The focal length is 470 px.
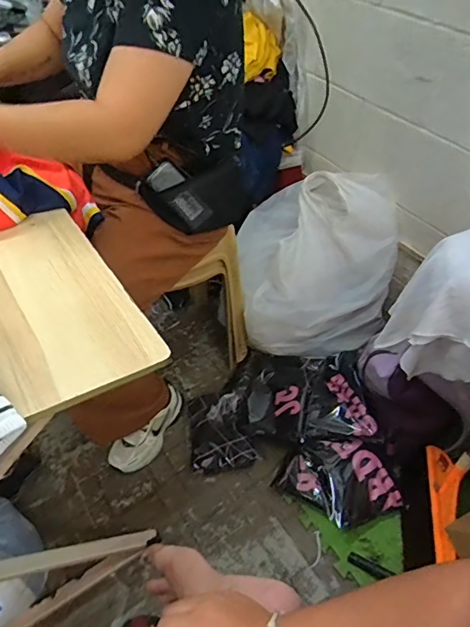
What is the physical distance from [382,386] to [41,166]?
79.7 centimetres

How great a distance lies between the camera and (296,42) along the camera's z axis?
130.5 cm

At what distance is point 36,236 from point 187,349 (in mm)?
710

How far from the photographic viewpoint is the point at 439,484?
1.023 m

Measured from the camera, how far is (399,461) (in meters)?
1.100

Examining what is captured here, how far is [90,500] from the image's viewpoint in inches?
43.23

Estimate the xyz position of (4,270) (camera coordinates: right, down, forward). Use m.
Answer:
(-0.321, -0.060, 0.660)

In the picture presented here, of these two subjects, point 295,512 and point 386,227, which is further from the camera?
point 386,227

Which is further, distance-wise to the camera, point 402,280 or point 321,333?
point 402,280

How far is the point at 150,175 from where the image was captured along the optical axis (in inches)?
32.84

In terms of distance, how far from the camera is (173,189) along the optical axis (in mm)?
849

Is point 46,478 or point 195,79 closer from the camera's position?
point 195,79

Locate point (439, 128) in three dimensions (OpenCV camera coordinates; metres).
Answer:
(0.475, -0.430, 1.102)

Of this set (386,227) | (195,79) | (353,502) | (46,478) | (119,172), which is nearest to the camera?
(195,79)

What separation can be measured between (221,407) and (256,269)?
42.0 centimetres

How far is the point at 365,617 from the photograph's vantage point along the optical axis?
38.4 centimetres

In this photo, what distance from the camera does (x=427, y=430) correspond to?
41.63 inches

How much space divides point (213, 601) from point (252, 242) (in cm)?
112.5

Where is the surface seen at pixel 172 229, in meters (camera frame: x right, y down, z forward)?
(-0.116, -0.155, 0.881)

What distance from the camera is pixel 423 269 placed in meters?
0.753

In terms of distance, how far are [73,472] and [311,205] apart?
3.014 feet

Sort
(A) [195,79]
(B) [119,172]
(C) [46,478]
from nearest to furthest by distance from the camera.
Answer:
(A) [195,79]
(B) [119,172]
(C) [46,478]

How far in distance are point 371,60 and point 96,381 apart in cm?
107.3
